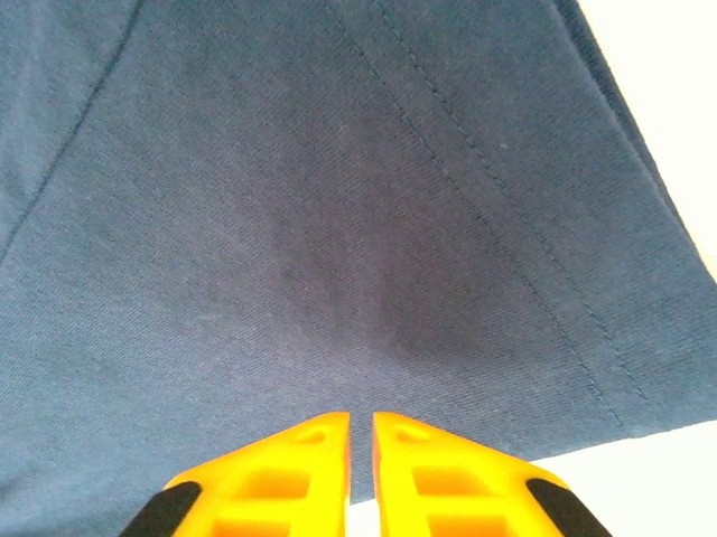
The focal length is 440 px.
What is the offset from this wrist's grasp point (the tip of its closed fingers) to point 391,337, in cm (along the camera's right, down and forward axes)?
(0.8, -1.9, 1.4)

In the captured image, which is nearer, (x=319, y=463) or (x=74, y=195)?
(x=319, y=463)

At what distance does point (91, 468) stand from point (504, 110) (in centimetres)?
18.4

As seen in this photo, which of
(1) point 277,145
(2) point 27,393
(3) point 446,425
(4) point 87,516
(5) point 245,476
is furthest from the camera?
(4) point 87,516

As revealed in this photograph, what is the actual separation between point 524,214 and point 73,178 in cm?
9.5

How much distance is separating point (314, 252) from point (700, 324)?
0.253 feet

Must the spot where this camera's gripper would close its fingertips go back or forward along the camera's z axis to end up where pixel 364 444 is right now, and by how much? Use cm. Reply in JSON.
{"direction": "forward", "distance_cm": 3.4}

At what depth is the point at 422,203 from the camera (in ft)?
0.286

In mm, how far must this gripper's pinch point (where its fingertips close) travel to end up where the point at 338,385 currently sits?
28

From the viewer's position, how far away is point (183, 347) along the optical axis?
0.121 m

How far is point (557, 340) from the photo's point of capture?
0.093m

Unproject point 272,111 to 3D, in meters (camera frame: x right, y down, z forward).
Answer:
(-0.015, -0.030, 0.084)

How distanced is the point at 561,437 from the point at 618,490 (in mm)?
36

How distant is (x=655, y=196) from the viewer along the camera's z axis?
0.075 m

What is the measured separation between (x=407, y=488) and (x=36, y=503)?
0.629 ft

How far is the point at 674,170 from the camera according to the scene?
0.249 feet

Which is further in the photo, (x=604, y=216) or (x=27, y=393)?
(x=27, y=393)

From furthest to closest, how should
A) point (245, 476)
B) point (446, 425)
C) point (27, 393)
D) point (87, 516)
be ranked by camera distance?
point (87, 516), point (27, 393), point (446, 425), point (245, 476)

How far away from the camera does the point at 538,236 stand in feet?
0.274

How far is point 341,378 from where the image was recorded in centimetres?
11.8

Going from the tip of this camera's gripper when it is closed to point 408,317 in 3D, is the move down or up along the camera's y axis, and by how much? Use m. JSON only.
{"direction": "up", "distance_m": 0.024}

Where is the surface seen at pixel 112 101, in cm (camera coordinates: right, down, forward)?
(-4.7, -3.3, 8.5)

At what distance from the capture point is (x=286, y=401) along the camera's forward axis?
0.128 metres

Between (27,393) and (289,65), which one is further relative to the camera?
(27,393)

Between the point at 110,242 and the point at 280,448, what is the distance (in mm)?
66

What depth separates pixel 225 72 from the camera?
3.19 inches

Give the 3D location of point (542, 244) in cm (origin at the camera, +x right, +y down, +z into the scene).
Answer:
(3.6, -0.5, 8.4)
